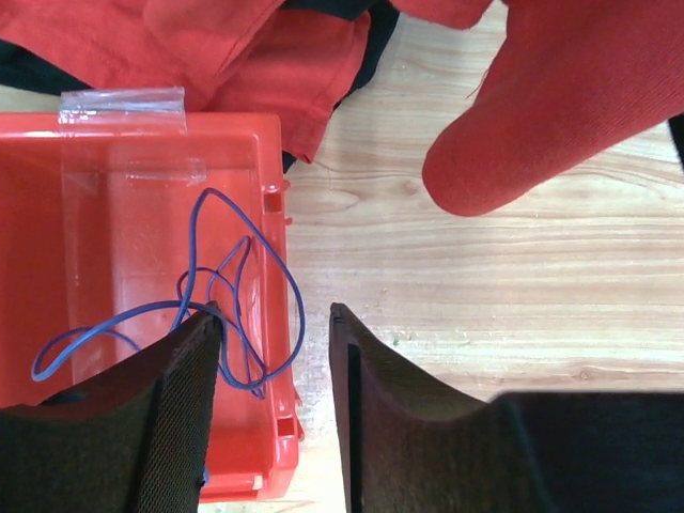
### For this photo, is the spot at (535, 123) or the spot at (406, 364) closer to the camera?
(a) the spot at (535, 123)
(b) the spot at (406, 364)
(b)

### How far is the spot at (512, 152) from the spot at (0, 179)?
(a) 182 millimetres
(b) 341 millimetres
(a)

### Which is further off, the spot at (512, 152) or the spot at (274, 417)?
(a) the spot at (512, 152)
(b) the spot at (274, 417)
(b)

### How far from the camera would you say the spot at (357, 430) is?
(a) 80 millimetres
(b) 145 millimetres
(a)

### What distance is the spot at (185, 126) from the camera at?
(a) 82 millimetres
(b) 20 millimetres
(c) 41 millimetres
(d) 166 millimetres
(d)

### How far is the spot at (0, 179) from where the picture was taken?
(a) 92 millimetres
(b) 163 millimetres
(b)

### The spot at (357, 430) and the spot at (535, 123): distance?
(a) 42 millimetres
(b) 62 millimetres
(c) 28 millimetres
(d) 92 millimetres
(d)

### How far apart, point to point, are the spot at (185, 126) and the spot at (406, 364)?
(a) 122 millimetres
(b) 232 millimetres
(a)

